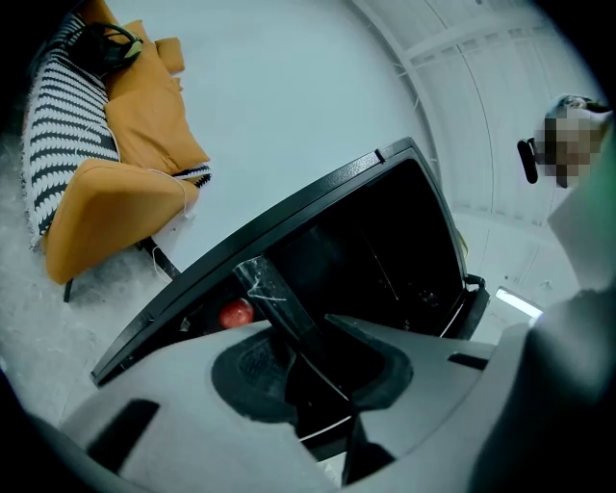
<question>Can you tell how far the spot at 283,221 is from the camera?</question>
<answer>14.6 centimeters</answer>
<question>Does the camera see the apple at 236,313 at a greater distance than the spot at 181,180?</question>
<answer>No</answer>
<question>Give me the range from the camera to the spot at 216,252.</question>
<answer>13.4 centimeters</answer>
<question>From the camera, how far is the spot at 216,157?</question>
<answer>61.3 centimeters</answer>
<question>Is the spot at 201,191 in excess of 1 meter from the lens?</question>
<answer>No</answer>
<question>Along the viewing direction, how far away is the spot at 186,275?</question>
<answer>12.6 centimeters</answer>
